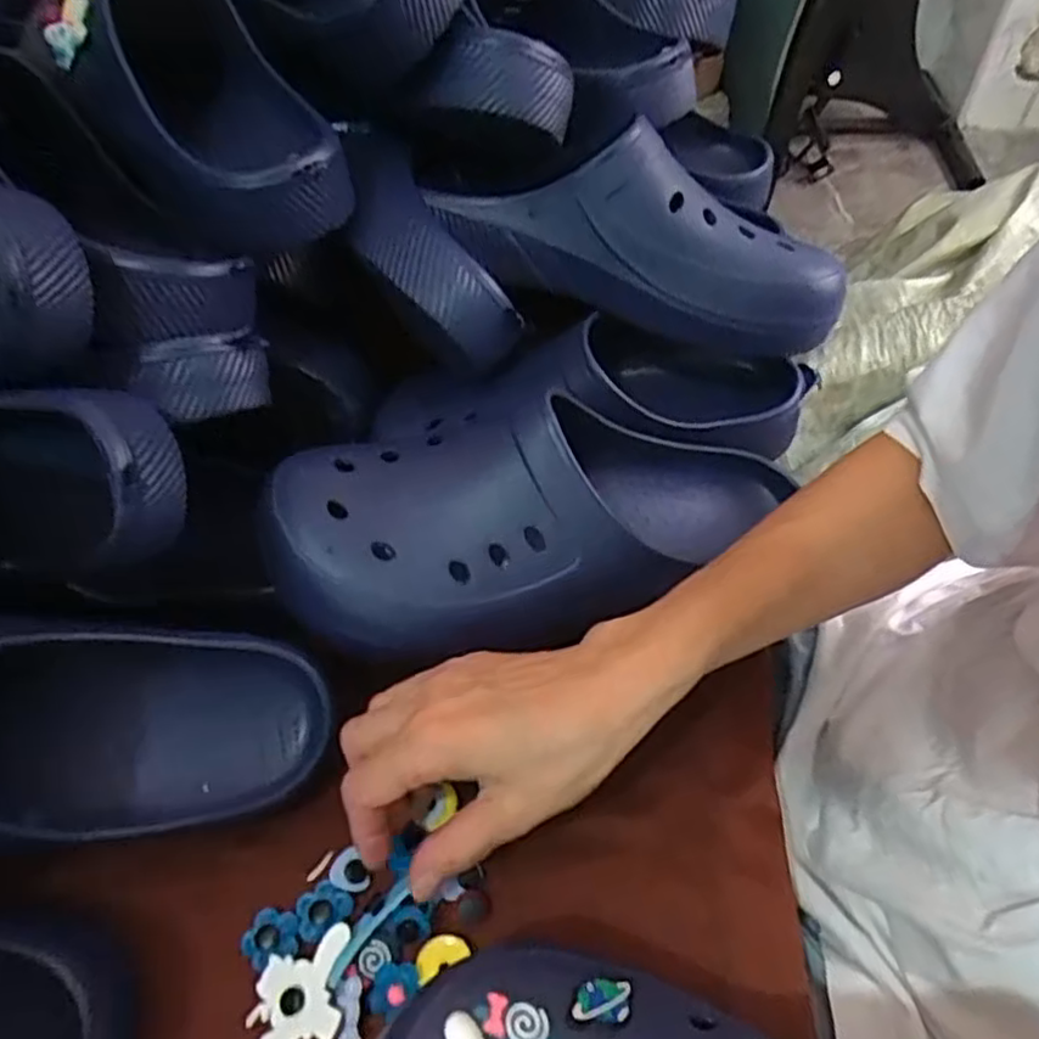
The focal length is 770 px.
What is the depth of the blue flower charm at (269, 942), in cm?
33.8
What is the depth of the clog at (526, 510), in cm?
39.4
